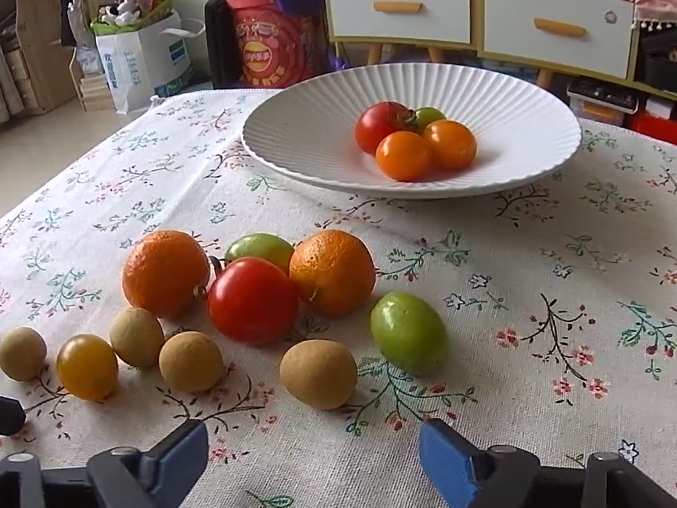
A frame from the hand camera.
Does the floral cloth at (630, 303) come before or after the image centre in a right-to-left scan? before
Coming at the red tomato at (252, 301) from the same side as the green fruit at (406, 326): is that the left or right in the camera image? right
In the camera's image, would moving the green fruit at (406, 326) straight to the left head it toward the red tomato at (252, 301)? yes
